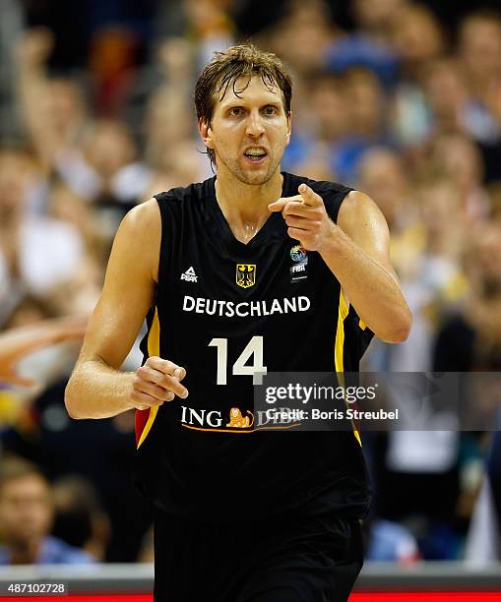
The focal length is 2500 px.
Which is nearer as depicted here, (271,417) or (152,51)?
(271,417)

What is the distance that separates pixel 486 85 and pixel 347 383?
14262mm

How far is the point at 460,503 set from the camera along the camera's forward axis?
1555 cm

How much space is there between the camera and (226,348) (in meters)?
7.88

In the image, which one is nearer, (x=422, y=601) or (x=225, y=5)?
(x=422, y=601)

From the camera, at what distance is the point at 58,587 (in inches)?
388

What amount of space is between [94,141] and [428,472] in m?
6.20

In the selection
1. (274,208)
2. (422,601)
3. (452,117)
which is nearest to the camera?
(274,208)

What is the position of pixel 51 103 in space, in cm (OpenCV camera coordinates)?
(-175, -173, 2192)

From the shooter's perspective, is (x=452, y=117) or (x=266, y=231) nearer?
(x=266, y=231)

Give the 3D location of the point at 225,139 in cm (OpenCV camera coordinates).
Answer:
(-8, -52, 800)

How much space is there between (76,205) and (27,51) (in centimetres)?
460

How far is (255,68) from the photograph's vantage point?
26.4ft

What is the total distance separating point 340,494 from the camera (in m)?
7.84

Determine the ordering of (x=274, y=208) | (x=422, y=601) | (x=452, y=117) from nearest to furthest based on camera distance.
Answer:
(x=274, y=208) → (x=422, y=601) → (x=452, y=117)

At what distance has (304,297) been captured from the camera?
26.0 ft

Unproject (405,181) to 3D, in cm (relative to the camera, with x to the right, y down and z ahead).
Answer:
(120, -93, 1945)

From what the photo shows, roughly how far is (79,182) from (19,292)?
15.2 ft

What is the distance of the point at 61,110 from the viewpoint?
71.3 ft

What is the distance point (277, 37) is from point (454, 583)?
529 inches

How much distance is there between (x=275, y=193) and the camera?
27.2 ft

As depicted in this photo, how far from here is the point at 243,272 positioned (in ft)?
26.3

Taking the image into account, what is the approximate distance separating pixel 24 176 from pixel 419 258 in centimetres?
325
